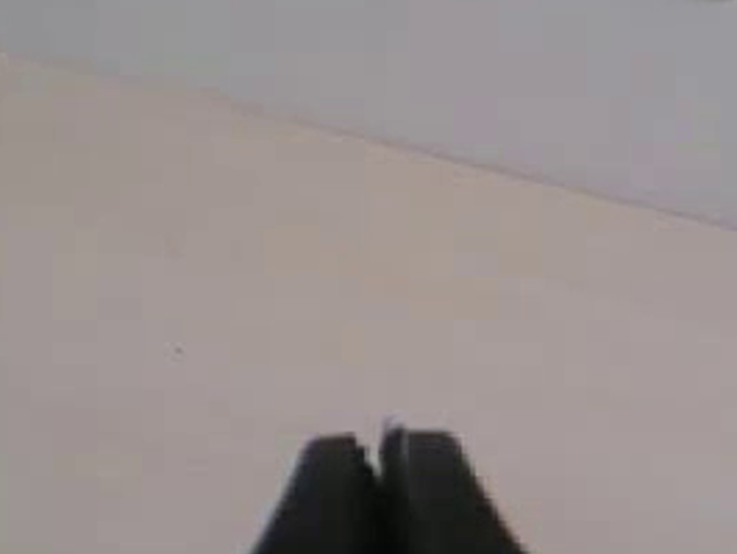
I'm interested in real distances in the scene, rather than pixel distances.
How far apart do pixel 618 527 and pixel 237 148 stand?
0.905ft

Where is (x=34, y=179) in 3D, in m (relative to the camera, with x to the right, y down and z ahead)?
(-0.144, -0.042, 0.590)

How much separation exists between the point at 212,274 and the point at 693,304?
22.7cm

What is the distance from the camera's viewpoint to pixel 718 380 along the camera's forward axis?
583mm

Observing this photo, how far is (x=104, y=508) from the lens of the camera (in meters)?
0.429

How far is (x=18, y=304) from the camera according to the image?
50.9 cm

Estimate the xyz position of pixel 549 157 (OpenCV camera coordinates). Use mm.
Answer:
(92, -61, 692)

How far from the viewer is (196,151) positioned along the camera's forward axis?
0.646 metres

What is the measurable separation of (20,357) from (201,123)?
0.220m

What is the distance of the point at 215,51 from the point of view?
67.5cm

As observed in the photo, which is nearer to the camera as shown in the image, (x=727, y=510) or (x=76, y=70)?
(x=727, y=510)

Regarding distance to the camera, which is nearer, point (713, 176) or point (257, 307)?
point (257, 307)

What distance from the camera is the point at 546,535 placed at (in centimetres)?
46.8

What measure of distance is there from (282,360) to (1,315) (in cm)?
10.4

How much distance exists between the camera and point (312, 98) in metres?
0.684

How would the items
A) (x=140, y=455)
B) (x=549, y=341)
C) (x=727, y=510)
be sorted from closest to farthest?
(x=140, y=455), (x=727, y=510), (x=549, y=341)

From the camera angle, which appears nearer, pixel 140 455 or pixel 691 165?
pixel 140 455

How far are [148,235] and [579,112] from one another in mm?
232

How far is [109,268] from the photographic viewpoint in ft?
1.784

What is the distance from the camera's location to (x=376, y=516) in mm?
103

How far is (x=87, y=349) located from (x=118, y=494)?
0.077 m

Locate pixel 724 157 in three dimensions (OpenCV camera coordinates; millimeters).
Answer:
(178, -60, 684)

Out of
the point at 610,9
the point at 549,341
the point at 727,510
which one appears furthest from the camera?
the point at 610,9
